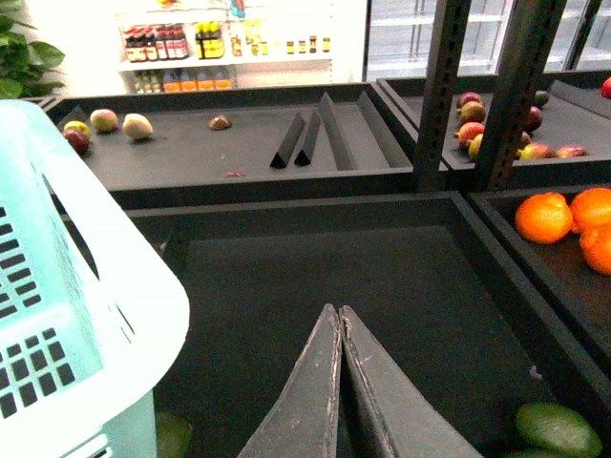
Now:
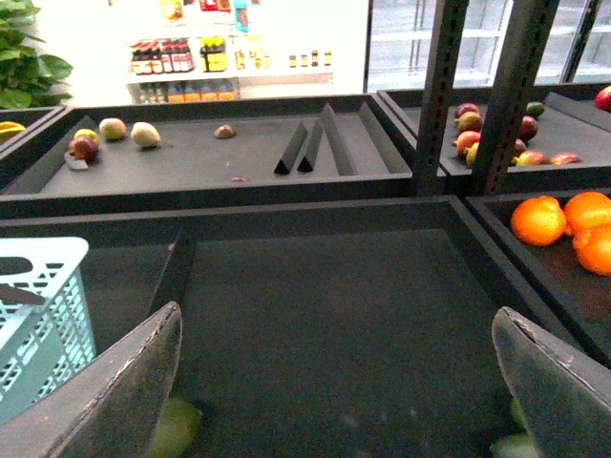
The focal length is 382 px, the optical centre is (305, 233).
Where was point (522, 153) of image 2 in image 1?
[527, 145]
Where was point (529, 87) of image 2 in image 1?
[537, 77]
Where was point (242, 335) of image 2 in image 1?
[236, 340]
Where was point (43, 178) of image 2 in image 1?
hidden
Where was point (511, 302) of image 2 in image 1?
[515, 306]
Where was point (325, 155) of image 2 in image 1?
[322, 147]
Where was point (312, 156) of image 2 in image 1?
[310, 149]
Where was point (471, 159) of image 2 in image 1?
[473, 152]
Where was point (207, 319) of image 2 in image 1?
[201, 323]
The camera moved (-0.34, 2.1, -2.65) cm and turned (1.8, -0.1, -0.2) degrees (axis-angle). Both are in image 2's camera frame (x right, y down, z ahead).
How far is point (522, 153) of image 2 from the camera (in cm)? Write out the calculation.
In image 1: (527, 145)
Lens distortion: small
Without the rotation = (527, 145) rotated by (-1.8, 0.1, 0.2) degrees = (527, 158)
Parallax in x = 527 - 522 = 5 px, too small to triangulate
Depth by eye: about 102.3 cm
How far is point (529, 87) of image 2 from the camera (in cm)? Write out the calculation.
In image 1: (537, 77)
Lens distortion: small
Without the rotation = (537, 77) rotated by (-1.8, 0.1, 0.2) degrees = (536, 91)
Parallax in x = 536 - 529 = 7 px, too small to triangulate
Depth by eye: about 70.8 cm
